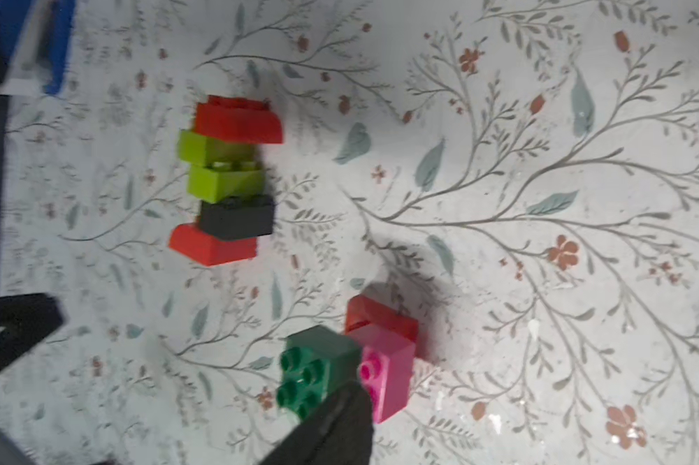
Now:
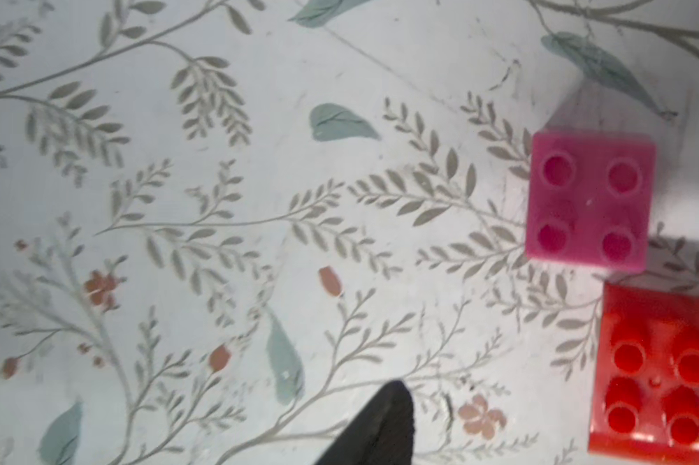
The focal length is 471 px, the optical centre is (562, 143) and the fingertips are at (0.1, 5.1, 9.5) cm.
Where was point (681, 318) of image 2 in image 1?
out of view
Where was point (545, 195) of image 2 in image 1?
out of view
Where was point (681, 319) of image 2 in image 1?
out of view
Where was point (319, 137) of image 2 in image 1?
out of view
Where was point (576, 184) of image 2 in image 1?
out of view
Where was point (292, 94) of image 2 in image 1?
out of view
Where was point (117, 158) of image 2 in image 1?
out of view
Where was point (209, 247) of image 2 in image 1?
[540, 25]
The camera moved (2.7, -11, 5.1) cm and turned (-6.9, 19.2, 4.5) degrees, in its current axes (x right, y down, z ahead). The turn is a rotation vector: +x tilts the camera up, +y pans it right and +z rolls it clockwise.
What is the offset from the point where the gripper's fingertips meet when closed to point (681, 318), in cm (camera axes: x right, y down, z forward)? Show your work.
In image 1: out of view, so can't triangulate
Depth ≈ 12.7 cm
Right of the camera ≈ 3.2 cm
Down from the camera ≈ 4.4 cm
From the fingertips = (right, down, depth) - fingertips = (3.2, 4.4, 12.7) - (0.1, 5.1, 9.5) = (3.1, -0.7, 3.2) cm
Would the fingertips close on that exact spot? no
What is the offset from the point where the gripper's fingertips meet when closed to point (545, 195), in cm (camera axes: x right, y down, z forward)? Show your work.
In image 1: out of view, so can't triangulate
Depth ≈ 12.1 cm
Right of the camera = (x - centre x) * depth / focal length = (545 - 562) * 12.1 / 471 = -0.4 cm
Down from the camera = (y - centre y) * depth / focal length = (195 - 143) * 12.1 / 471 = 1.3 cm
From the fingertips = (right, down, depth) - fingertips = (-0.4, 1.3, 12.1) - (0.1, 5.1, 9.5) = (-0.5, -3.8, 2.6) cm
Would the fingertips close on that exact spot? no
